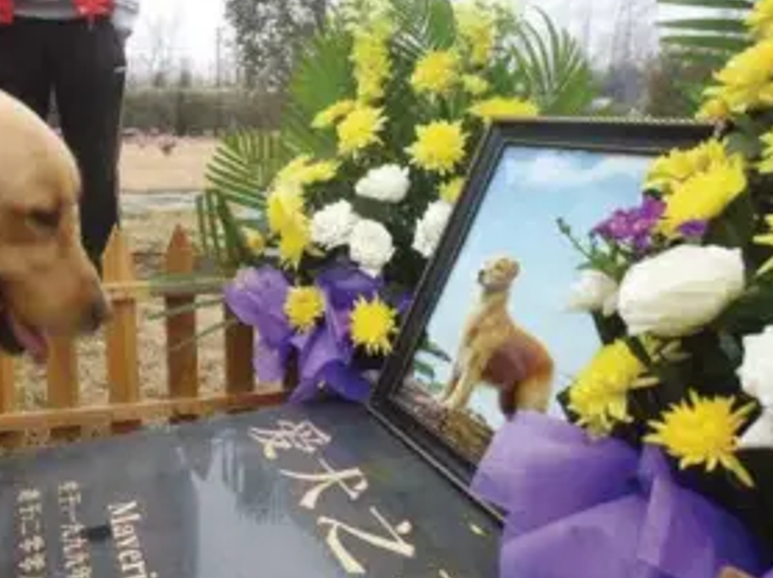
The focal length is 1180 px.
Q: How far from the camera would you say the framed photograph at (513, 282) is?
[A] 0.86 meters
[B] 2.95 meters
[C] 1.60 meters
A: C
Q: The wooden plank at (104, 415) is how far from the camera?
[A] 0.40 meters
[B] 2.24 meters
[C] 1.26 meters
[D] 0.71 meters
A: B
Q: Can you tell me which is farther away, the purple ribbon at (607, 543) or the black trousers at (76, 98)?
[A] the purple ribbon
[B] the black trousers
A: B
